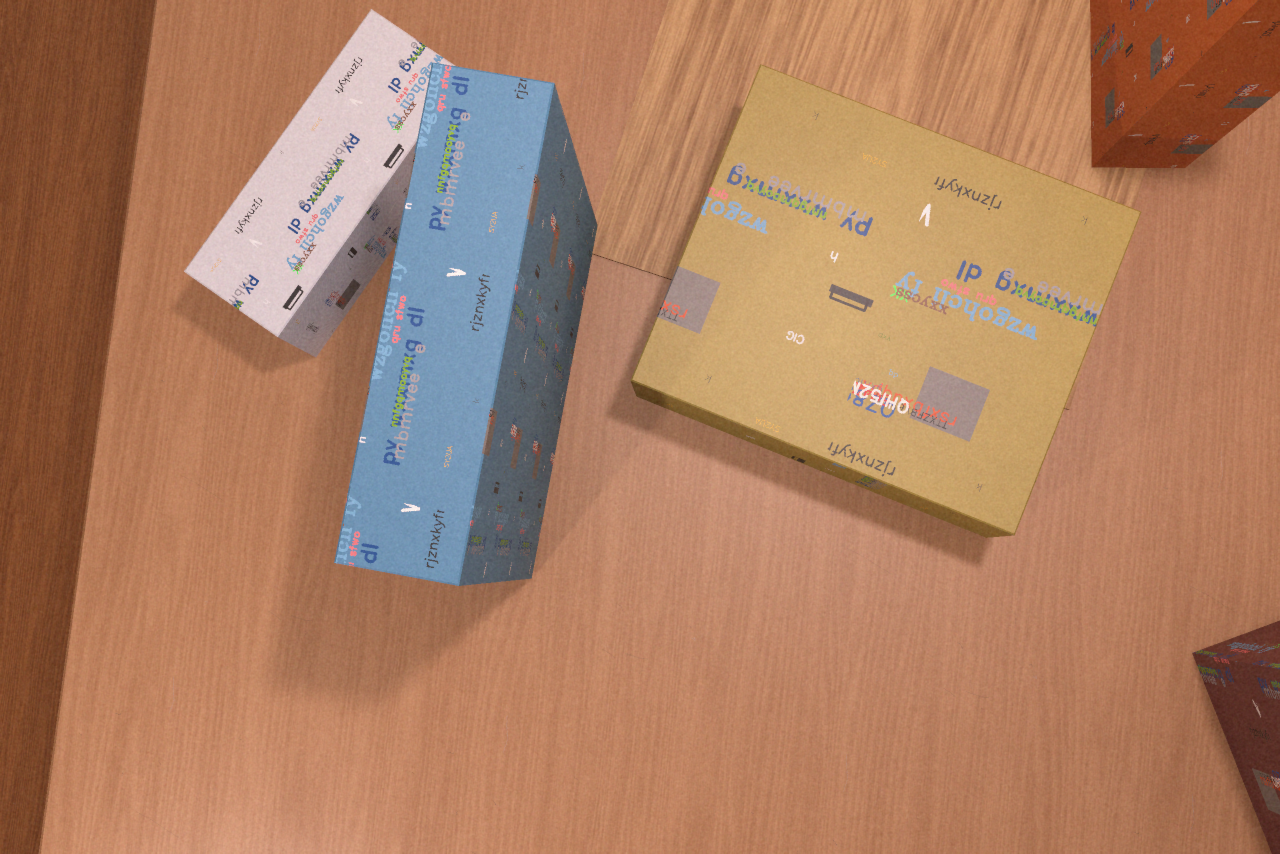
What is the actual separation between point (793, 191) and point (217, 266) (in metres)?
0.310

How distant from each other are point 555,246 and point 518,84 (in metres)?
0.116

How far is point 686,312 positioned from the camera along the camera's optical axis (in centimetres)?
86.4

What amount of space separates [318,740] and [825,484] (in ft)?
1.073

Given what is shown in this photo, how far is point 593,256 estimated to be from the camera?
3.144 ft

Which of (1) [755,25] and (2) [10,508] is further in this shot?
(2) [10,508]

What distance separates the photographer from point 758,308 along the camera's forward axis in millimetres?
863

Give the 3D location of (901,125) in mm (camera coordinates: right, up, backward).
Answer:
(139, 160, -869)

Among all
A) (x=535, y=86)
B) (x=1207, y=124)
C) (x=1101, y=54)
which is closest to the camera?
(x=535, y=86)

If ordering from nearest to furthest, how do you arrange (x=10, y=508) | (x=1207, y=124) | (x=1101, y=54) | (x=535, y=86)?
(x=535, y=86)
(x=1207, y=124)
(x=1101, y=54)
(x=10, y=508)

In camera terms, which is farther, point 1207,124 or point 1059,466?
point 1059,466

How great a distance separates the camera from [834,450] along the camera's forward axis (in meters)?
0.856

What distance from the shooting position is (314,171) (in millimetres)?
877

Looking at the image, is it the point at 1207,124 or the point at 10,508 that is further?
the point at 10,508

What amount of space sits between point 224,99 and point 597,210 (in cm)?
23.4

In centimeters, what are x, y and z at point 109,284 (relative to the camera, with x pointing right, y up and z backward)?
(-59.5, 16.0, -183.2)

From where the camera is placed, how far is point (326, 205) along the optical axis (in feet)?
2.873

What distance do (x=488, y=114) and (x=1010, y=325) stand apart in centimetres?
32.6

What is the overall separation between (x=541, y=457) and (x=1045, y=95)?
1.199 ft

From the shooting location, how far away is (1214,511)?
933 millimetres

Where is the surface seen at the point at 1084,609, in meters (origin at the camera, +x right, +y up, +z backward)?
(0.253, -0.104, -0.931)

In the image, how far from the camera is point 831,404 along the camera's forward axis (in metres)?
0.858

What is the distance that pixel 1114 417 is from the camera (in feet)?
3.083
